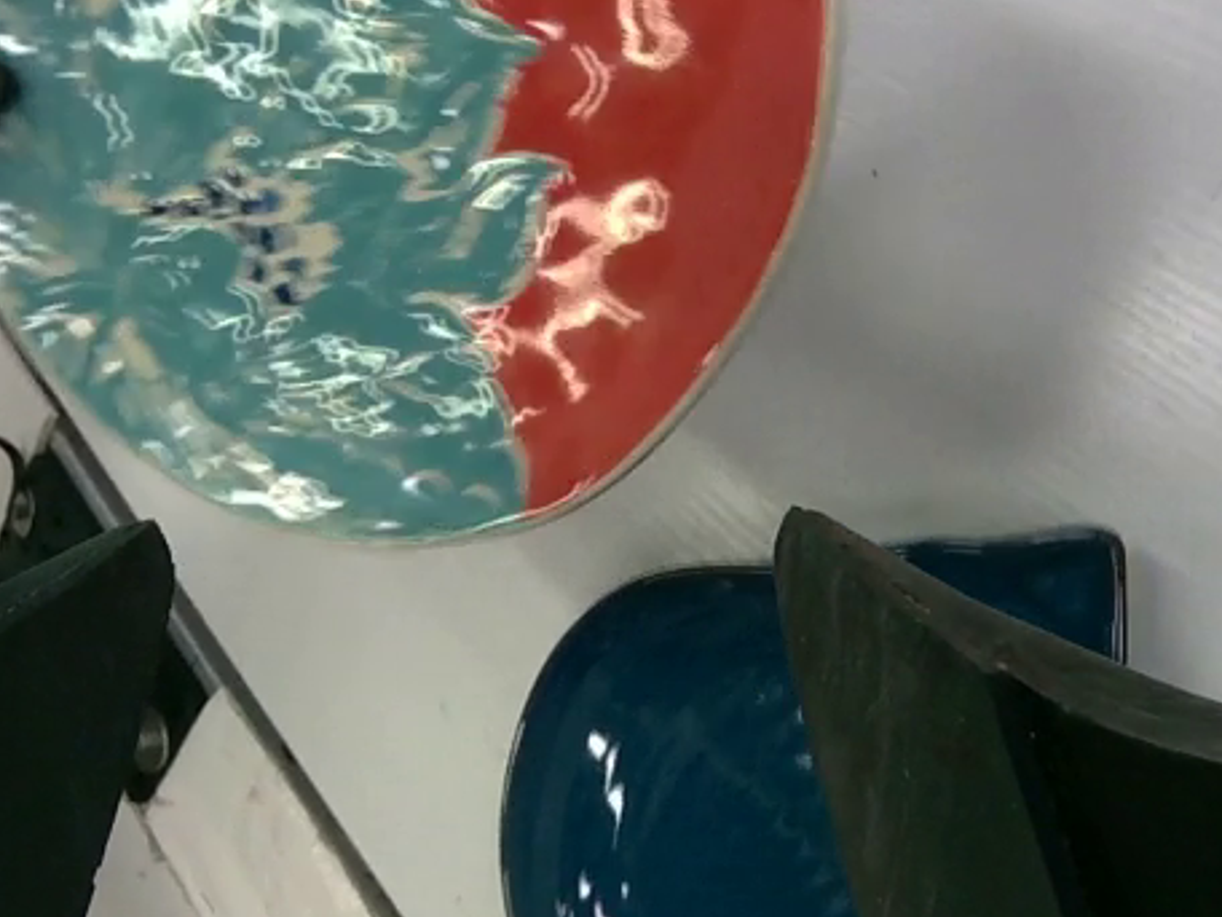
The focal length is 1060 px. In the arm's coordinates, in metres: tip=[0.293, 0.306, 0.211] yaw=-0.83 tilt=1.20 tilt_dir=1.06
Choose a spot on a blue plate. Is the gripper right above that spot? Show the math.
Blue plate: pixel (673, 875)
Spot straight below the gripper: (914, 576)
Gap right in the picture: about -0.069 m
Gap up in the picture: about -0.083 m
Picture right, in the arm's axes = (cos(yaw), sin(yaw)) = (cos(-0.83), sin(-0.83)) = (0.675, -0.738)
Picture up, in the arm's axes = (-sin(yaw), cos(yaw)) = (0.738, 0.675)
Move = gap right * picture right + gap up * picture up = -0.069 * (0.675, -0.738) + (-0.083) * (0.738, 0.675) = (-0.108, -0.005) m
New position = tip + move = (0.293, 0.306) + (-0.108, -0.005) = (0.185, 0.301) m
Length of the move = sqrt((-0.108)^2 + (-0.005)^2) = 0.108 m
Lined up (within 0.02 m)? 0.108 >= 0.02, so no
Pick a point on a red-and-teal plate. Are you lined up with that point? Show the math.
Red-and-teal plate: pixel (387, 194)
Spot straight below the gripper: (914, 576)
Gap right in the picture: about -0.046 m
Gap up in the picture: about 0.073 m
Picture right, in the arm's axes = (cos(yaw), sin(yaw)) = (cos(-0.83), sin(-0.83)) = (0.675, -0.738)
Picture up, in the arm's axes = (-sin(yaw), cos(yaw)) = (0.738, 0.675)
Move = gap right * picture right + gap up * picture up = -0.046 * (0.675, -0.738) + 0.073 * (0.738, 0.675) = (0.023, 0.083) m
New position = tip + move = (0.293, 0.306) + (0.023, 0.083) = (0.316, 0.389) m
Length of the move = sqrt(0.023^2 + 0.083^2) = 0.086 m
Lined up (within 0.02 m)? 0.086 >= 0.02, so no
